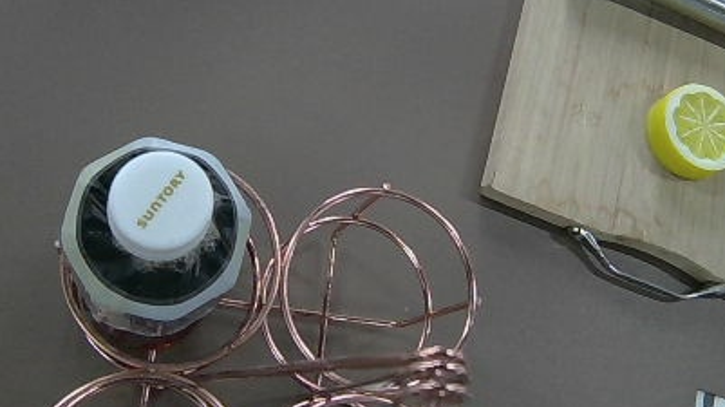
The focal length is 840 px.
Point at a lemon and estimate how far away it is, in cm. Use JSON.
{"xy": [695, 123], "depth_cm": 54.0}
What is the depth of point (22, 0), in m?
0.474
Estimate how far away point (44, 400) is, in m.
0.414
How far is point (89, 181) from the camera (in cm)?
29.8
